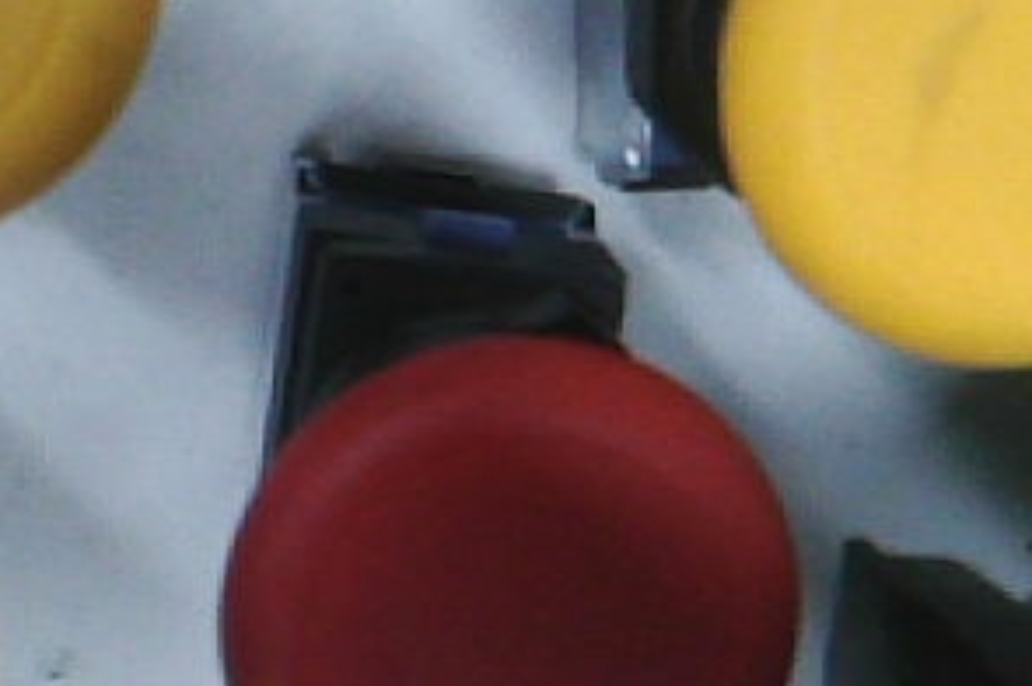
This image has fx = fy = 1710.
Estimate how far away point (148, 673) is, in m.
0.191
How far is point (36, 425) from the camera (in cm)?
18.4
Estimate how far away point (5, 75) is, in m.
0.099
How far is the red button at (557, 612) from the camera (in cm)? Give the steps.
Real span ≈ 3.8 cm
Endpoints: (225, 612), (799, 612)
Span in pixels = 799 − 225 = 574 px
Depth = focal length × real span / span in pixels = 1710 × 3.8 / 574 = 11.3 cm
